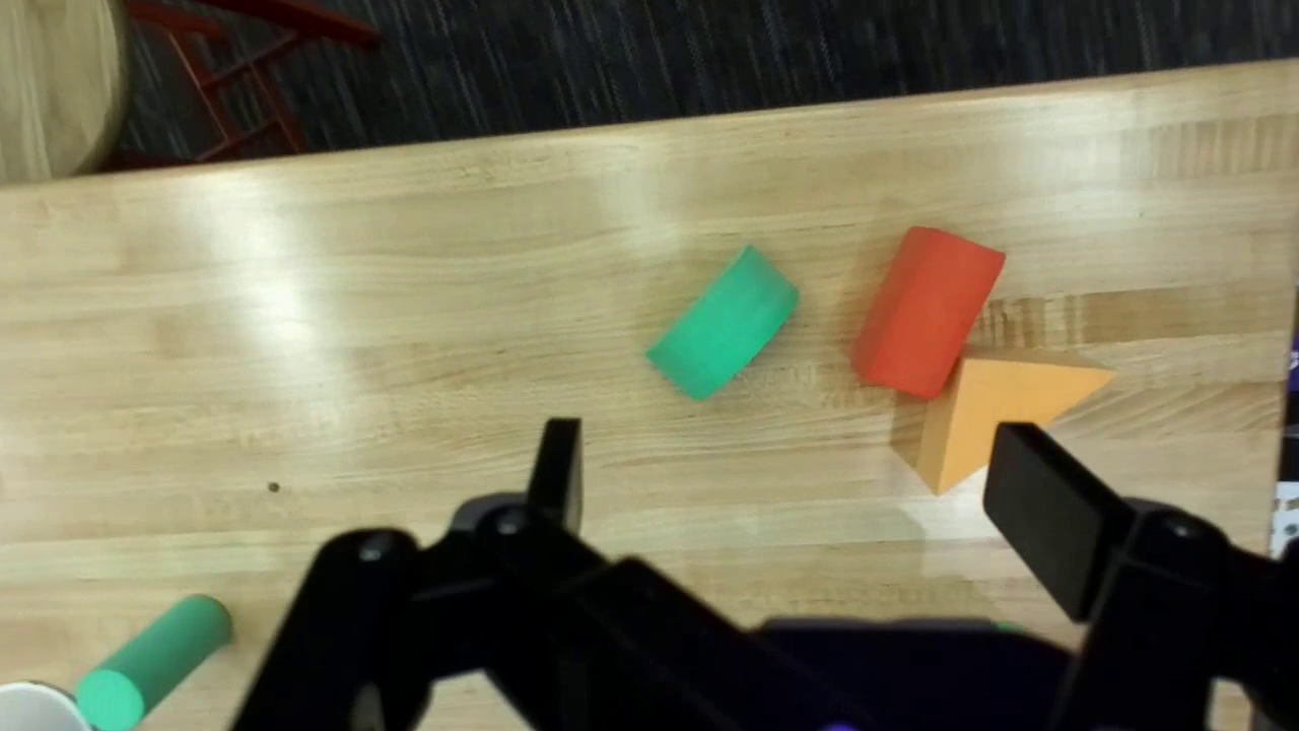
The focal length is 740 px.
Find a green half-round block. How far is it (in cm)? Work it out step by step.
Position in the image: (725, 322)
Edges: (672, 383), (778, 271)
Span in the image = √((778 - 672)² + (383 - 271)²) = 154 px
Actual span ≈ 7.7 cm
Distance = focal length × actual span / span in the image = 740 × 7.7 / 154 = 37.0 cm
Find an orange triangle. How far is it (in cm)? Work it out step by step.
Position in the image: (1001, 405)
Edges: (901, 457), (1057, 354)
Span in the image = √((1057 - 901)² + (457 - 354)²) = 187 px
Actual span ≈ 9.3 cm
Distance = focal length × actual span / span in the image = 740 × 9.3 / 187 = 36.8 cm
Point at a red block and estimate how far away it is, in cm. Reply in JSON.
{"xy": [929, 314], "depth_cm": 34.8}
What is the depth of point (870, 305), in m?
0.39
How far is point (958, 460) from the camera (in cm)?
36.4
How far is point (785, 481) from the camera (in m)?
0.41
